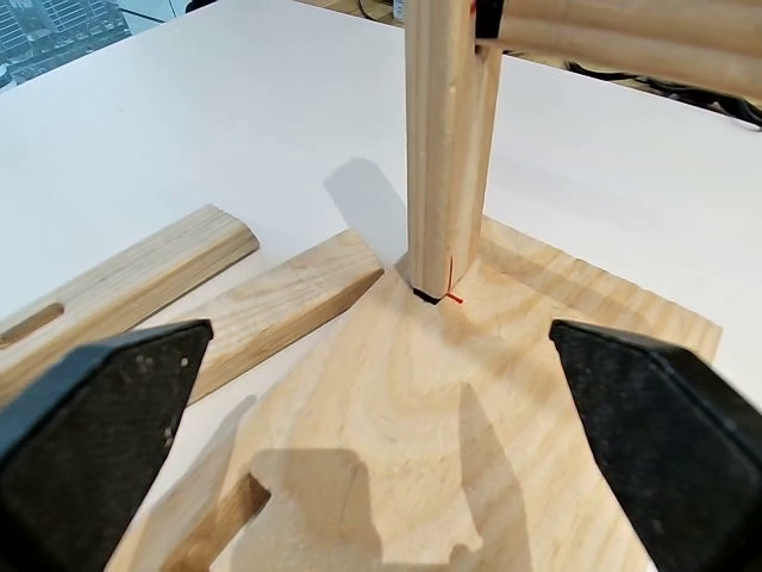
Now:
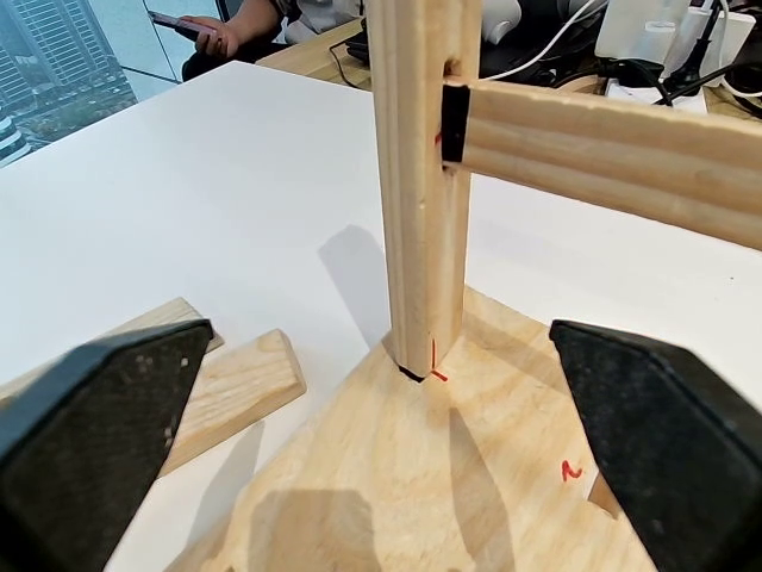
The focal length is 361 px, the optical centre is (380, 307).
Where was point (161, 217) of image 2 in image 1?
[163, 149]
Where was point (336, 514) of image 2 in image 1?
[353, 422]
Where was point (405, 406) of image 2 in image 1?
[421, 326]
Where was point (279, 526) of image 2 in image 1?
[296, 432]
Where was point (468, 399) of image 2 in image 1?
[484, 319]
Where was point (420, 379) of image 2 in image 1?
[435, 301]
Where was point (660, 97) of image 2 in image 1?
hidden
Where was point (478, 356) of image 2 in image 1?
[496, 280]
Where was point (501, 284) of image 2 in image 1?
[519, 216]
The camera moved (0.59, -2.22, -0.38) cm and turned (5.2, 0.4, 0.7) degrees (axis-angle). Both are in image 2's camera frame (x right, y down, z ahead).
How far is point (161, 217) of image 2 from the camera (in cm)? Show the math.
In image 1: (163, 149)
Lens distortion: small
Without the rotation = (163, 149) rotated by (-5.2, -0.4, -0.7) degrees = (165, 189)
Disparity in y = 189 - 217 = -28 px
Pixels from centre = 189 - 307 = -118 px
Depth = (focal length * move down - pixels from centre * move ahead) / disparity = (361 * (-2.22) - (-118) * (-0.38)) / (-28) = (-801.42 - 44.84) / (-28) = -846.26 / (-28) = 30.2 cm
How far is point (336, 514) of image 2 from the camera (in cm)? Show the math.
In image 1: (353, 422)
Lens distortion: small
Without the rotation = (353, 422) rotated by (-5.2, -0.4, -0.7) degrees = (351, 460)
Disparity in y = 460 - 514 = -54 px
Pixels from centre = 460 - 307 = 153 px
Depth = (focal length * move down - pixels from centre * move ahead) / disparity = (361 * (-2.22) - 153 * (-0.38)) / (-54) = (-801.42 - (-58.14)) / (-54) = -743.28 / (-54) = 13.8 cm
